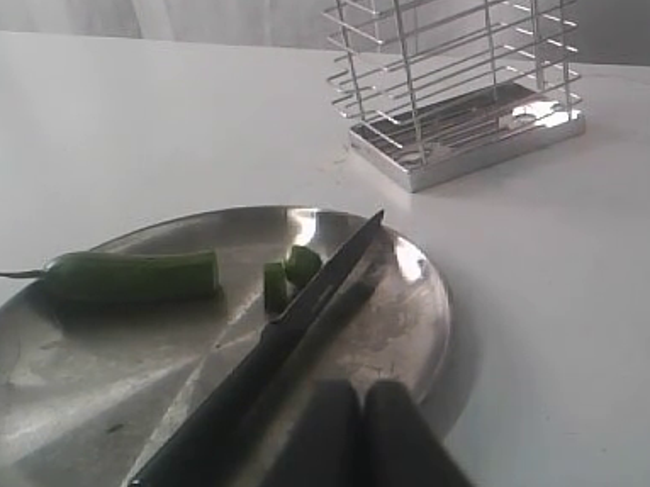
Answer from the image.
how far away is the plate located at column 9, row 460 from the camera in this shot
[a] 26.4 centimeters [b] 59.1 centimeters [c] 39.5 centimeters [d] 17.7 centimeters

c

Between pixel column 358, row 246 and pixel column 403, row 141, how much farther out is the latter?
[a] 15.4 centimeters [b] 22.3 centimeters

a

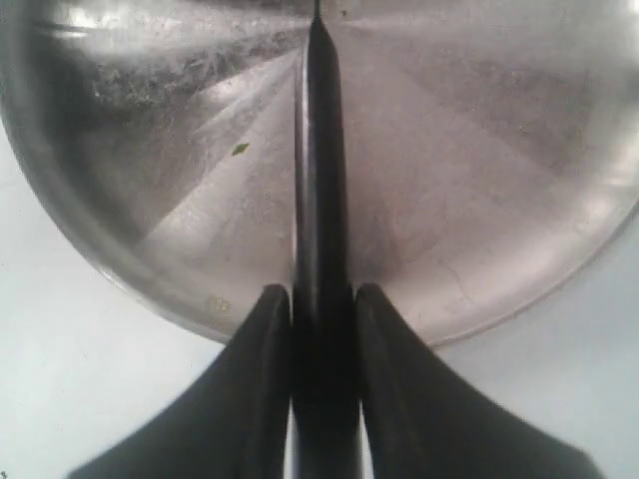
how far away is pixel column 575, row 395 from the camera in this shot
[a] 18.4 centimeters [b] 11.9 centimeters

a

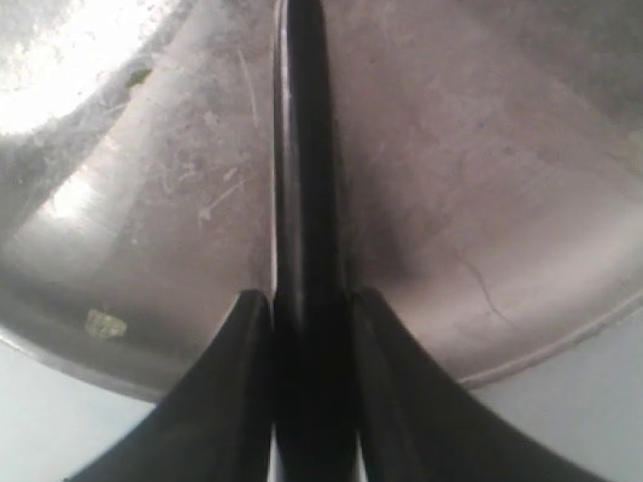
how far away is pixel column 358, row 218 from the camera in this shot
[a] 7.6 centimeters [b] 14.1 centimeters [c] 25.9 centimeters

b

